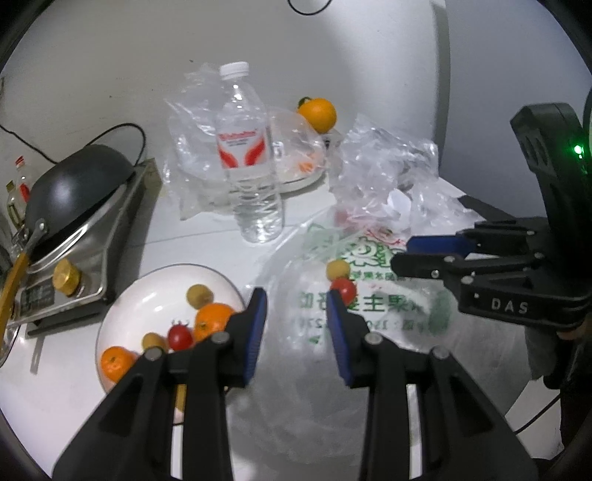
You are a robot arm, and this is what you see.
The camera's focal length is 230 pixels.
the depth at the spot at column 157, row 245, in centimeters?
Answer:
32.0 centimeters.
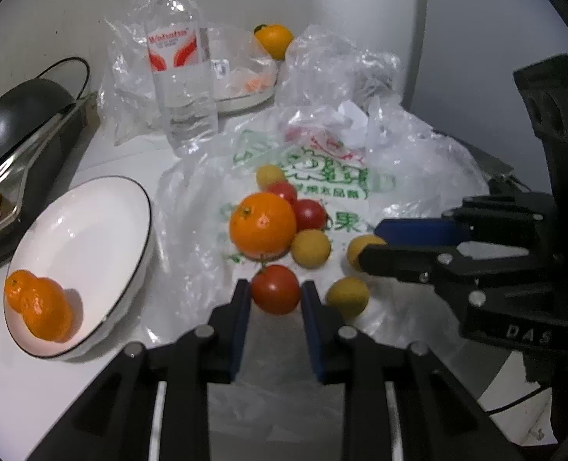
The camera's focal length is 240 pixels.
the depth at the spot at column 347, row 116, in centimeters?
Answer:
20.6 centimeters.
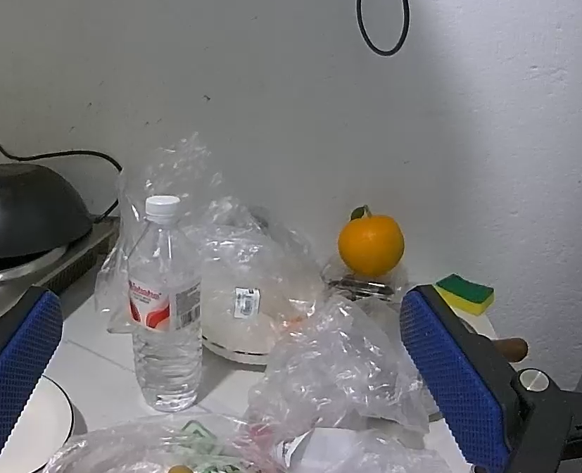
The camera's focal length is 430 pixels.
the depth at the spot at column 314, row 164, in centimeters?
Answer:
68.4 centimeters.
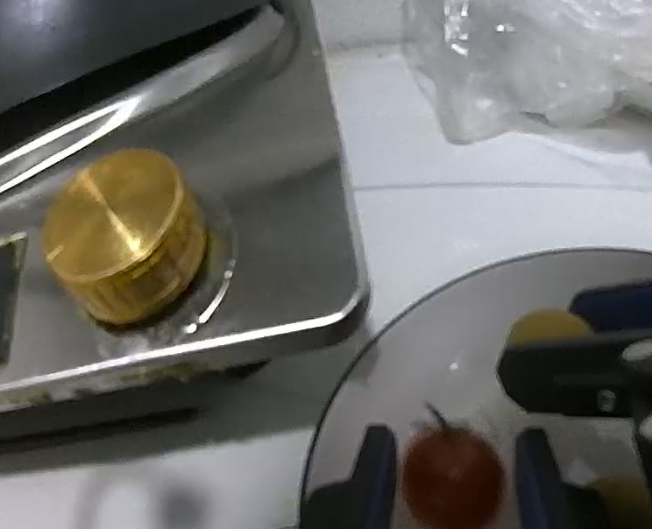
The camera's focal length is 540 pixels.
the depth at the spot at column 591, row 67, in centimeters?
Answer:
26.3 centimeters.
